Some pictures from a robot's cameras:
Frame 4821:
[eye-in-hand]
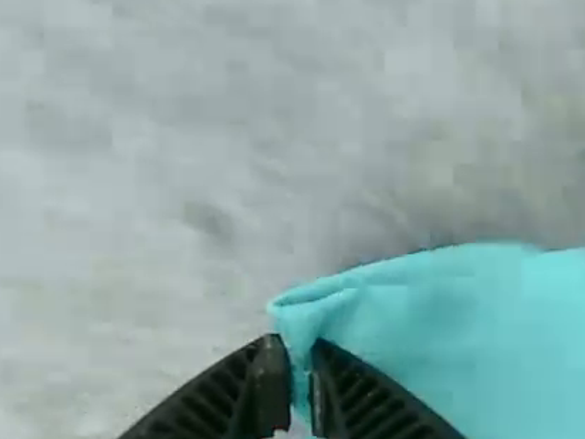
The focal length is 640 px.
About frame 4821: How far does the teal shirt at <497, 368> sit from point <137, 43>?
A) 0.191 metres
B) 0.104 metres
B)
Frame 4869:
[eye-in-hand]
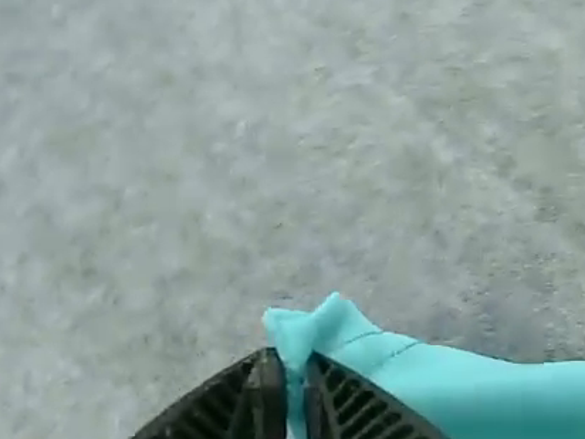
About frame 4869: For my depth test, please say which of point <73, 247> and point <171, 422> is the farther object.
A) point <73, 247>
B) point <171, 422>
A)
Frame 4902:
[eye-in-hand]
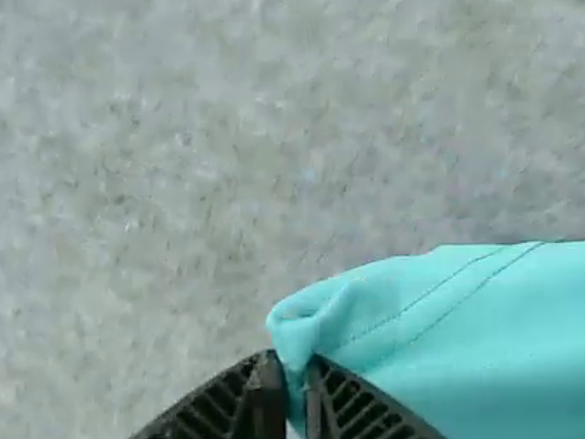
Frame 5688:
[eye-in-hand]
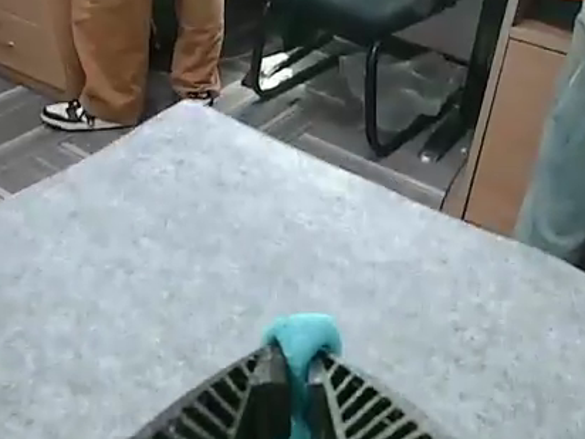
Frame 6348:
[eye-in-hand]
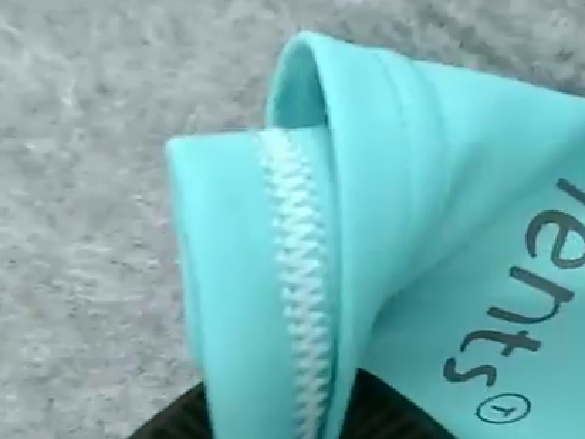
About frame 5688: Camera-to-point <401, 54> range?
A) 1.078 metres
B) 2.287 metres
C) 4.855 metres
B)
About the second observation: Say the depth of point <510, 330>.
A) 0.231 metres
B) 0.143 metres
A)
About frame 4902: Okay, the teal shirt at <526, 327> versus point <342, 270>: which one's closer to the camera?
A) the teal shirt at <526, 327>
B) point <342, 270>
A)
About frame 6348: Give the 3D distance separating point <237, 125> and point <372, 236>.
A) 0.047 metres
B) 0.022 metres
A)
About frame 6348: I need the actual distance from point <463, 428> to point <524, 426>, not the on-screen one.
0.012 metres
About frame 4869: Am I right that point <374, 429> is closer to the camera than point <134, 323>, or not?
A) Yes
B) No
A)
